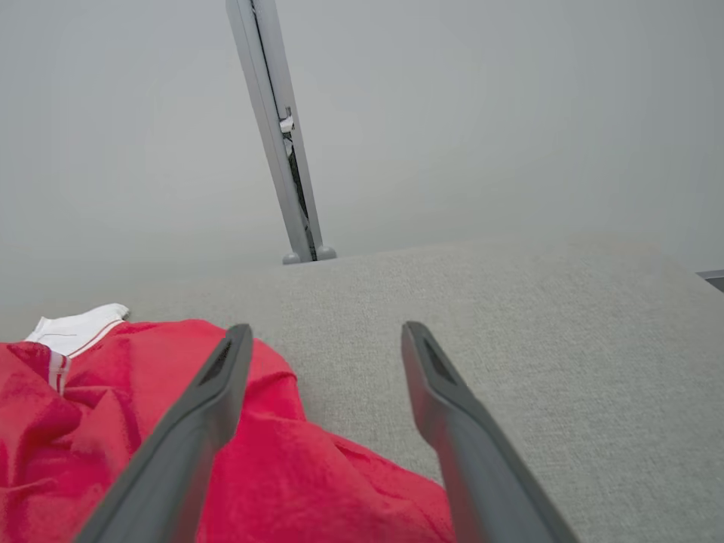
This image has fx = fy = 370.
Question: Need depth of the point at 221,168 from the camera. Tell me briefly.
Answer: Estimated at 66.0 cm.

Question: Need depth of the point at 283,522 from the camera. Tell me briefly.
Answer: Estimated at 16.1 cm.

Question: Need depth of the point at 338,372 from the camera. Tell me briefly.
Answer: Estimated at 28.7 cm.

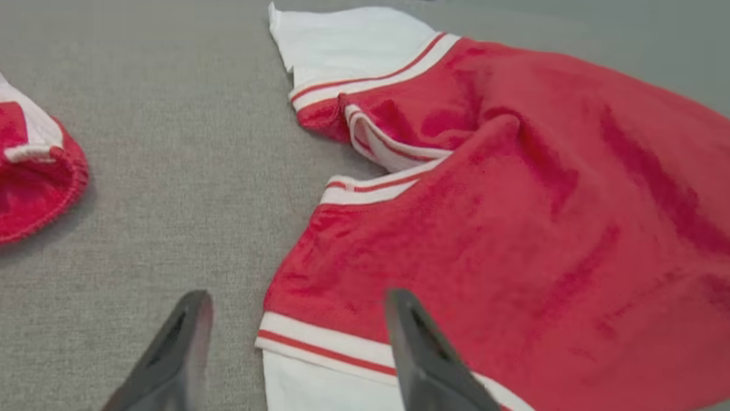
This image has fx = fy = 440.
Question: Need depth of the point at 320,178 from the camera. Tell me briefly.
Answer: Estimated at 26.2 cm.

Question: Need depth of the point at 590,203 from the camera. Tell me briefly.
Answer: Estimated at 25.7 cm.

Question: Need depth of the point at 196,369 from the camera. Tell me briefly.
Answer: Estimated at 8.1 cm.

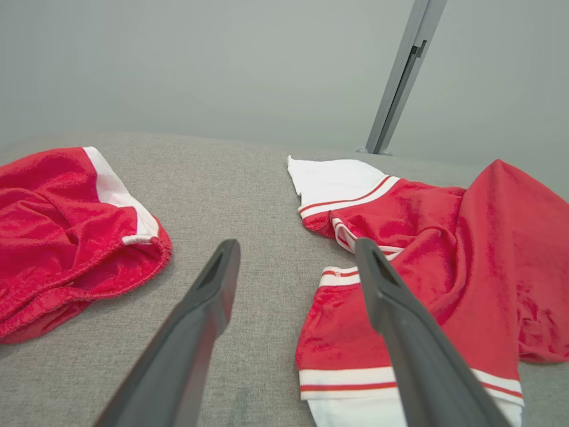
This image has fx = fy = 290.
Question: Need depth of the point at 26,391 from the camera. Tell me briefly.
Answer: Estimated at 17.0 cm.

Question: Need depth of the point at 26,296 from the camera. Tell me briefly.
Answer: Estimated at 18.9 cm.

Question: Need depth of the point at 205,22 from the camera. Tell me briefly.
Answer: Estimated at 57.2 cm.

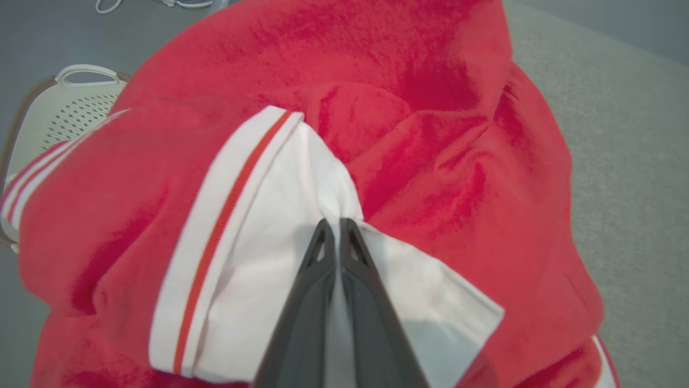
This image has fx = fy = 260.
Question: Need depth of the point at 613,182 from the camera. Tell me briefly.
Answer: Estimated at 15.4 cm.

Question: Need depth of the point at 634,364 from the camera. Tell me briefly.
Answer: Estimated at 12.5 cm.

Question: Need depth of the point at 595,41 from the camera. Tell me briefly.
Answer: Estimated at 19.6 cm.

